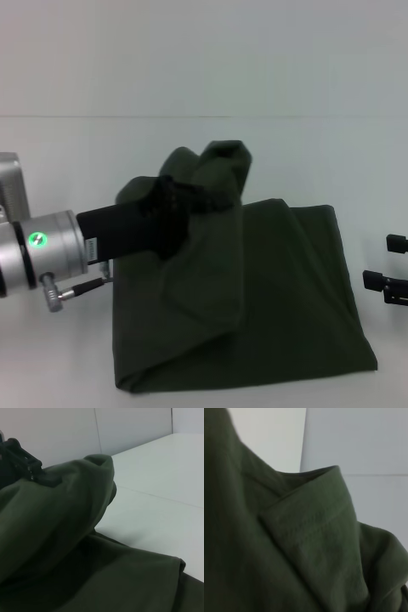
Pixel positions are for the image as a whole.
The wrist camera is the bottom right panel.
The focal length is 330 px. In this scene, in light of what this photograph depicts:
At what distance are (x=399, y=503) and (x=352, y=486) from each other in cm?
12.7

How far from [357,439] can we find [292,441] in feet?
0.78

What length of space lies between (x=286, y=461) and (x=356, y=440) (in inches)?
12.15

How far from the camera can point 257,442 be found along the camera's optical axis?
1.589 feet

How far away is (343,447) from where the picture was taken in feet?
3.09

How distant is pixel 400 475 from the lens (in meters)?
0.89

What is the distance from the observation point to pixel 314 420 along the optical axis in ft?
3.25

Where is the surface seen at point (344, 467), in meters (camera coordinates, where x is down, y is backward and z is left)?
(-0.118, -0.919, -0.104)

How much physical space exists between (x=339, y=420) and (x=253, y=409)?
0.56 meters

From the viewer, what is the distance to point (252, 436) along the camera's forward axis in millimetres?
458

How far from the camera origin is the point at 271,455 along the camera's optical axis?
58.1 cm

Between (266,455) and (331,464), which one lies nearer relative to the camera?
(266,455)

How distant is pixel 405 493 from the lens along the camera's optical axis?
0.87m

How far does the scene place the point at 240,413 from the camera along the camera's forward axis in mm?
408

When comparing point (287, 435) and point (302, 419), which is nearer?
point (287, 435)

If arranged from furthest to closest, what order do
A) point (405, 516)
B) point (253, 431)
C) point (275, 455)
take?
1. point (405, 516)
2. point (275, 455)
3. point (253, 431)

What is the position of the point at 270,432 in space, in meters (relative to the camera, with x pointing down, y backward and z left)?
(-0.132, -0.568, 0.060)
